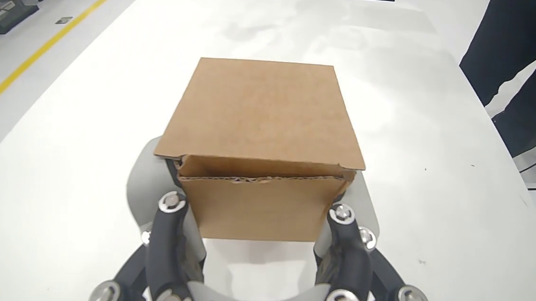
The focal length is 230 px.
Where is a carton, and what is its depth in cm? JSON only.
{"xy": [266, 116], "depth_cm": 10.5}
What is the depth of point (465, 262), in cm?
17.4
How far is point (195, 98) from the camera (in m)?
0.113
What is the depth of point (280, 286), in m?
0.172
